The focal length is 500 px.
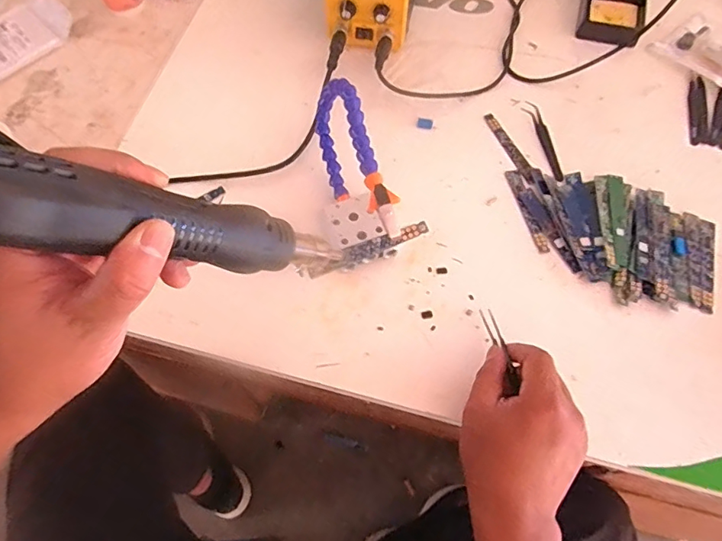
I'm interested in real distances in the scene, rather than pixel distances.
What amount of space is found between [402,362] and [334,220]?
0.155 metres

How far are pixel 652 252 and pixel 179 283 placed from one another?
436mm

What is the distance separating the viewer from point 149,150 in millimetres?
557

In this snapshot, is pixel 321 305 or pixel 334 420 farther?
pixel 334 420

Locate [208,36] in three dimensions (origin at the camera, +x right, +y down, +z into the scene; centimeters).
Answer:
(-19.8, -30.3, 63.4)

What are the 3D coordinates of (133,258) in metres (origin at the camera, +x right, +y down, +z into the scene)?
(-0.098, -0.005, 0.208)

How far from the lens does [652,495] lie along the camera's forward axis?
1.841 ft

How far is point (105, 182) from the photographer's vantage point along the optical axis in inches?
8.11

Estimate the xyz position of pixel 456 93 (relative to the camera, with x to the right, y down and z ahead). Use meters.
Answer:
(0.110, -0.206, 0.587)

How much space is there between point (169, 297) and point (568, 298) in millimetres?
380

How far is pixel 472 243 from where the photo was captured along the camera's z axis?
1.662 feet

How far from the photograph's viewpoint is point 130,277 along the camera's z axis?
0.679 ft

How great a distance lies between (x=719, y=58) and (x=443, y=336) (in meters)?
0.464

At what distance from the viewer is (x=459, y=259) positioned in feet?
1.640

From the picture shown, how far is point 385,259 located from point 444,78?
247mm

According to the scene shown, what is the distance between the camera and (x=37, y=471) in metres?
0.533

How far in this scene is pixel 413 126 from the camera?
57.1 cm

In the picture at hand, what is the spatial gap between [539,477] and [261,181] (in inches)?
15.07

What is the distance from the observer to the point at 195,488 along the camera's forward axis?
846 mm

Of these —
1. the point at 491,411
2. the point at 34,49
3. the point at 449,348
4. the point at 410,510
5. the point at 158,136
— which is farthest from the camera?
the point at 410,510

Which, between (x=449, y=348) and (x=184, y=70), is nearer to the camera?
(x=449, y=348)

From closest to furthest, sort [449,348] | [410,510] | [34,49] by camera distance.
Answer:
[449,348]
[34,49]
[410,510]

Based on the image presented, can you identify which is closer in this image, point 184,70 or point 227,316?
point 227,316
